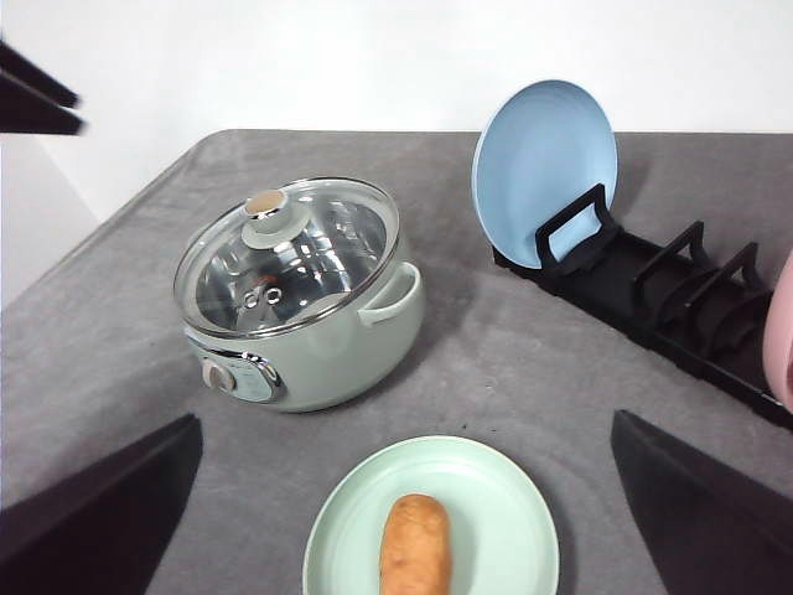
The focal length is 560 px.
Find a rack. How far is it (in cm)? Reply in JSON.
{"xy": [670, 306], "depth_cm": 55.6}
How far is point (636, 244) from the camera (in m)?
0.638
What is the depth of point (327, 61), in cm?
96.3
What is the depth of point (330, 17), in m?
0.907
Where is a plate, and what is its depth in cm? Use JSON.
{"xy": [547, 148], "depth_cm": 63.1}
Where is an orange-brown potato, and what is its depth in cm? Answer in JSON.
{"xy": [414, 550], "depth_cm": 41.1}
